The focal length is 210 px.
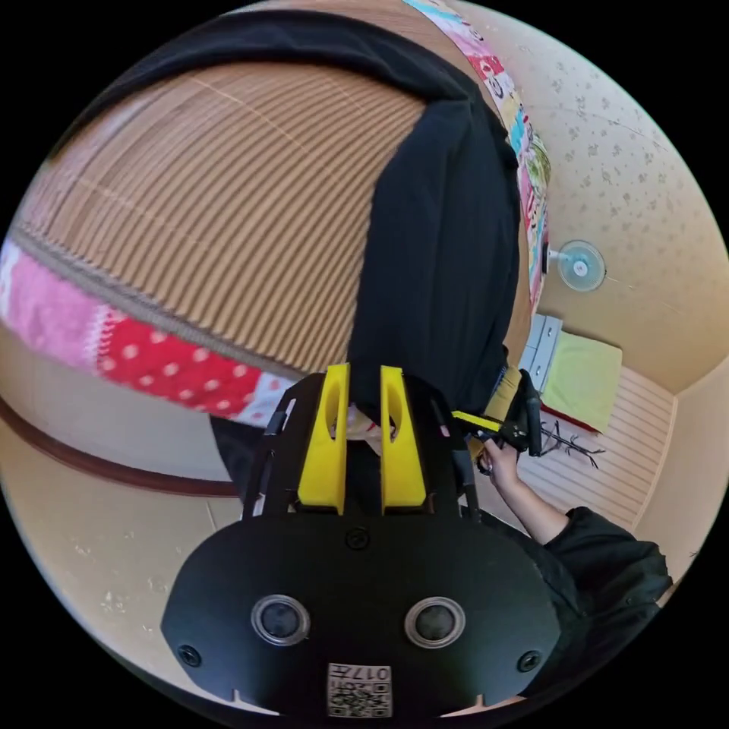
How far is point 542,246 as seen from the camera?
1.06 metres

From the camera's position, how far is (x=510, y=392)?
0.55 meters

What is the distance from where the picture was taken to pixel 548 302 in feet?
6.11

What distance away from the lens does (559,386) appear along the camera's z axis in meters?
1.92

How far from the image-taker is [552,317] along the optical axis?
6.463 ft

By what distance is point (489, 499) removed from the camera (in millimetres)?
2083

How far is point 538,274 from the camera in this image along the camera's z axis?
1076mm

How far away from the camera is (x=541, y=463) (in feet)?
6.46
